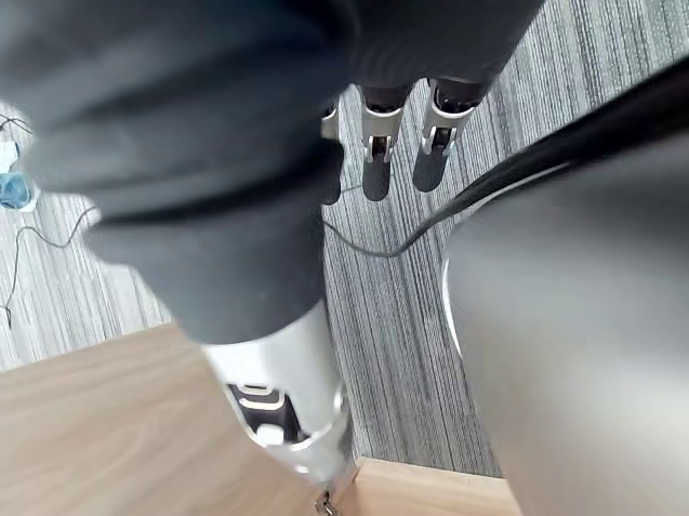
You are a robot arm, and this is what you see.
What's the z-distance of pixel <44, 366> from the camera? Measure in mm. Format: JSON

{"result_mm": 342}

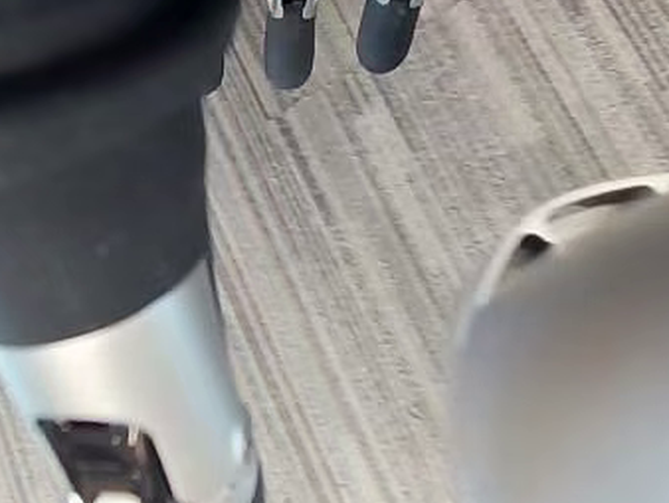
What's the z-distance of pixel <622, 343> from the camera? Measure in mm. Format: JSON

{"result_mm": 101}

